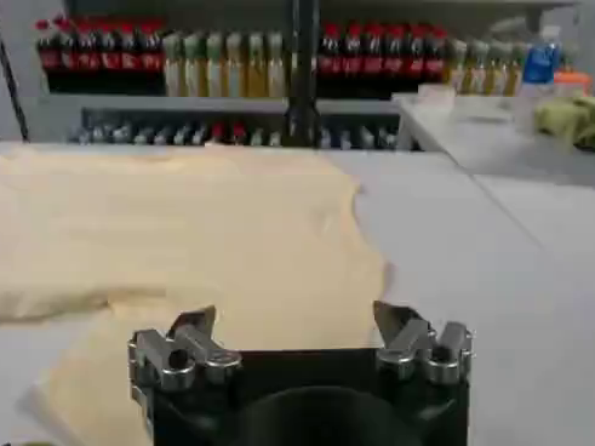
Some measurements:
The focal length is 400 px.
Prompt: How much distance separates the camera from point [34, 171]? (in cm) A rough figure will do.
Response: It's 45 cm away.

Prompt: Which lies at a shorter distance from the camera: point [11, 422] or point [103, 203]?
Response: Point [11, 422] is in front.

Prompt: does point [36, 359] sit closer to the lens than point [274, 160] does
Write 1 for yes and 0 for no.
Response: 1

Prompt: Find out if point [429, 268] is farther than 20 cm from the camera
Write 1 for yes and 0 for no.
Response: 1

Prompt: What is the distance between the camera and point [361, 194]? (in cm) A rough figure will do.
Response: Point [361, 194] sits about 44 cm away.

